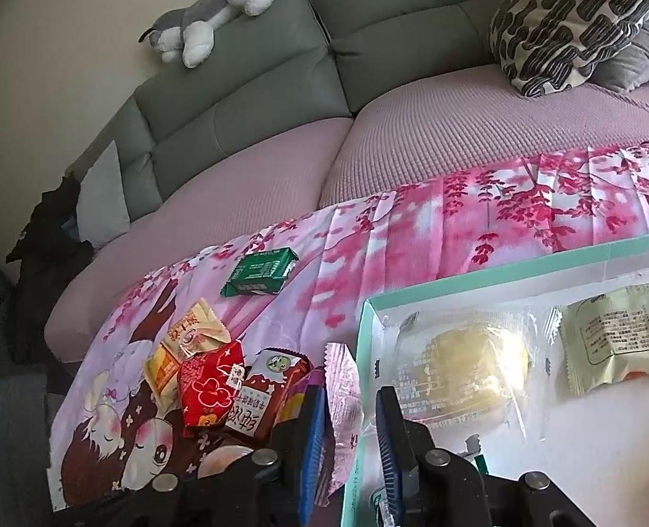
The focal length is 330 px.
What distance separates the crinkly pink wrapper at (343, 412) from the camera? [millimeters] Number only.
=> 122
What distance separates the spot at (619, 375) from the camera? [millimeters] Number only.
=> 106
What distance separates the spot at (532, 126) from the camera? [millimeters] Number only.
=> 325
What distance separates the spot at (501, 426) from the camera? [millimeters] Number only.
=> 130
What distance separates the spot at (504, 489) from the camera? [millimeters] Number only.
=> 56
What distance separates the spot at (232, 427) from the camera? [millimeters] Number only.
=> 188
